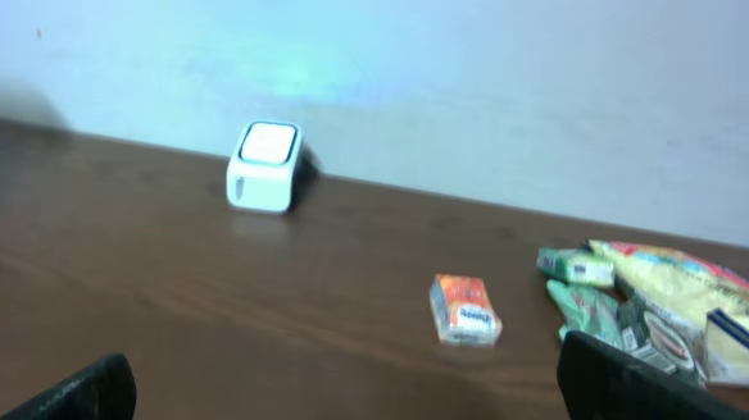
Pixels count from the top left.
To bring the tool in line with the small packet near (x=468, y=322), nudge it right.
The depth of the small packet near (x=468, y=322) is 39 cm.
